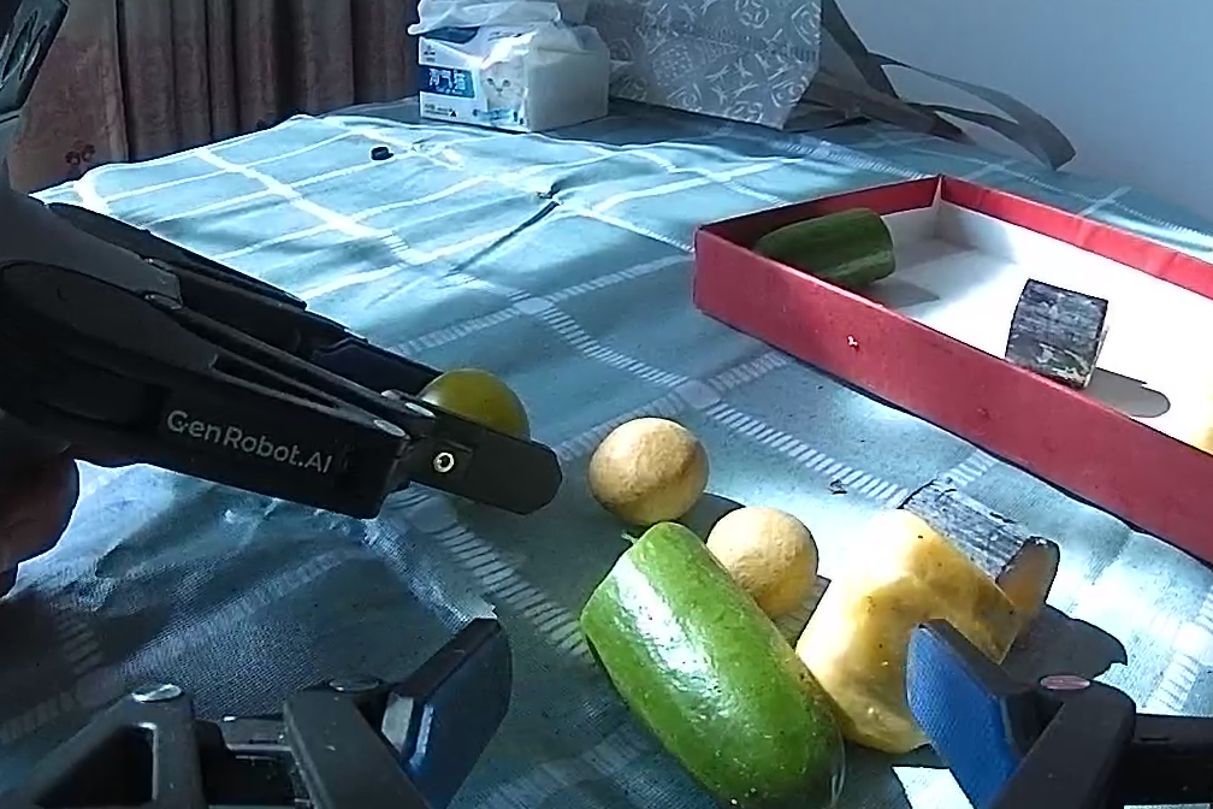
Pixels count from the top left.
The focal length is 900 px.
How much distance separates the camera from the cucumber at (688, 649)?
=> Estimated at 16.6 centimeters.
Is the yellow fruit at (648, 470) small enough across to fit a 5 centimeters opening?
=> yes
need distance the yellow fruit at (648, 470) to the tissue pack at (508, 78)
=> I'd say 48.5 centimeters.
